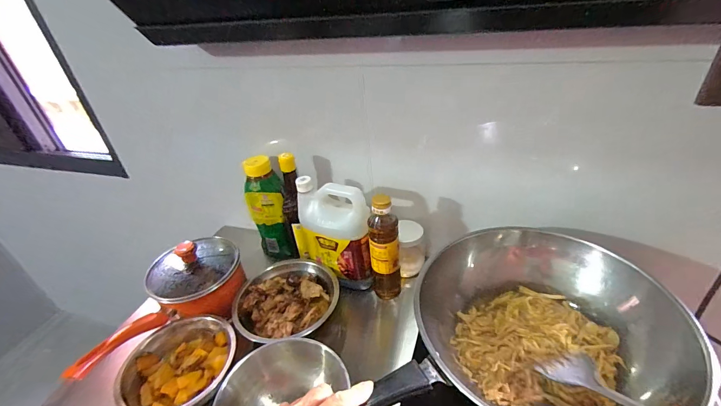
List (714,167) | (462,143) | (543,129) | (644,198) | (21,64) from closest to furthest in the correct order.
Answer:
(714,167)
(644,198)
(543,129)
(462,143)
(21,64)

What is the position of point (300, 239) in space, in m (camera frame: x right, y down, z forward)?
(-0.129, 0.078, 0.740)

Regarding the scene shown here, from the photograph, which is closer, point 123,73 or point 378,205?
point 378,205

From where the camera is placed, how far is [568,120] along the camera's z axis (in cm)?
63.0

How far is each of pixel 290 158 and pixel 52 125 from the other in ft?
3.193

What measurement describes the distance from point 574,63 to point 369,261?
19.82 inches

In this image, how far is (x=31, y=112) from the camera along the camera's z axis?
1.064 metres

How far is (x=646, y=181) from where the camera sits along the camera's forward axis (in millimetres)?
556

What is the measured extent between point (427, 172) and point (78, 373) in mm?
677

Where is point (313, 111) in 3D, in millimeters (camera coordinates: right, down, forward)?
(-98, -191, 723)

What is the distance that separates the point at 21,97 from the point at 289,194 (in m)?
0.976

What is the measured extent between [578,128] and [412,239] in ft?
1.184

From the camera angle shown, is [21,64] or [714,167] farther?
[21,64]

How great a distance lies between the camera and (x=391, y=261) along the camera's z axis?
619mm

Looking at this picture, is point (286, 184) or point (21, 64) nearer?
point (286, 184)

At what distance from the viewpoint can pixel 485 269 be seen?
55.3 cm

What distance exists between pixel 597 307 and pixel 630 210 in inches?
7.53

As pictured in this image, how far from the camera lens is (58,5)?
2.665 ft

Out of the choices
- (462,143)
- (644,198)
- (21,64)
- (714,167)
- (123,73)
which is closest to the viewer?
(714,167)

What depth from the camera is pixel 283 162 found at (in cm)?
67.3

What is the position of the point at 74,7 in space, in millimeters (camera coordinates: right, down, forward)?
(-703, -480, 850)

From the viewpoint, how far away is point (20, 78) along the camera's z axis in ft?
3.404

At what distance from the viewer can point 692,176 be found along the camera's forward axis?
0.502 metres
